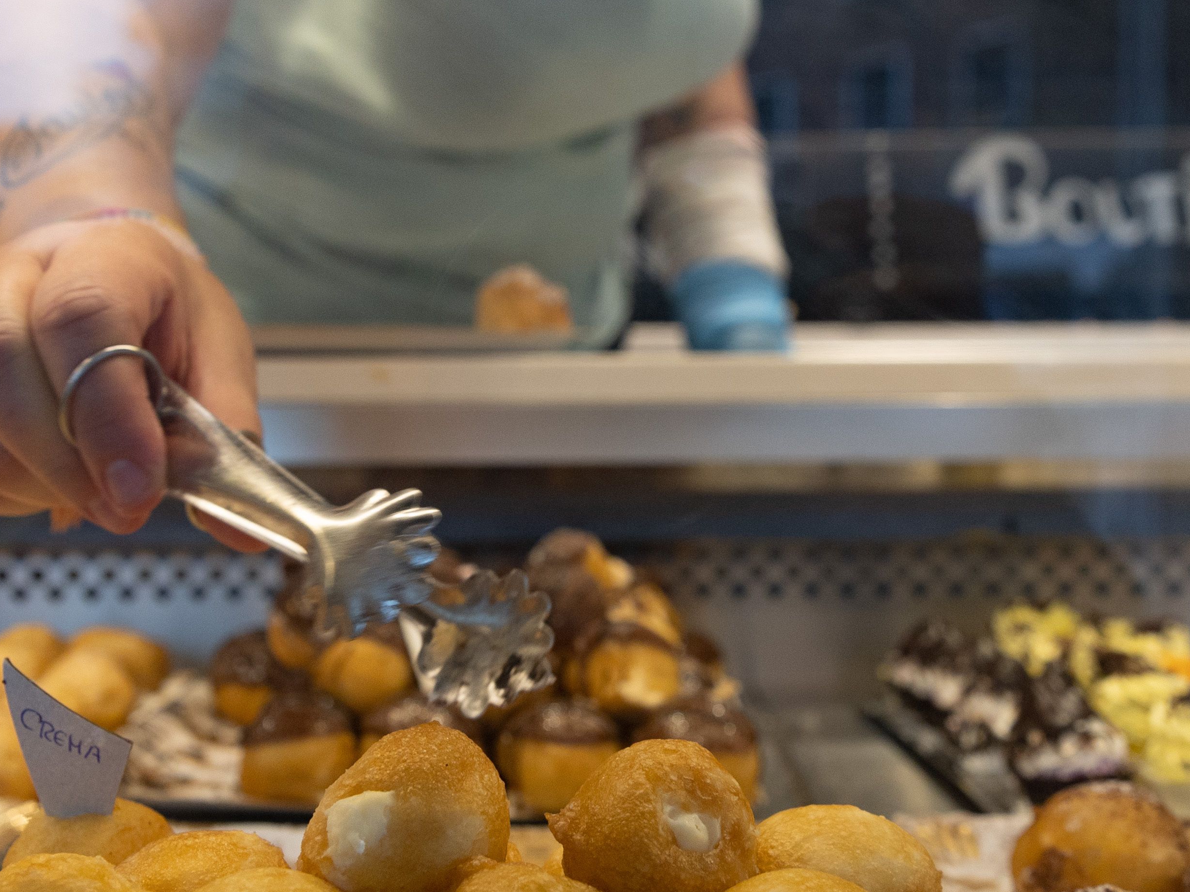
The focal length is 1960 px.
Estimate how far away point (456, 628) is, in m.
0.598
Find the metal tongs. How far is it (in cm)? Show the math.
Position in the image: (354, 556)
Endpoints: (75, 367), (542, 683)
Apparent size = sqrt((542 - 75)^2 + (683 - 367)^2) = 564 px
Actual size: about 16.9 cm
Distance = focal length * actual size / apparent size = 1960 * 16.9 / 564 = 58.7 cm
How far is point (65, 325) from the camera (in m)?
0.572
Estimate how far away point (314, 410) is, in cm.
82.8
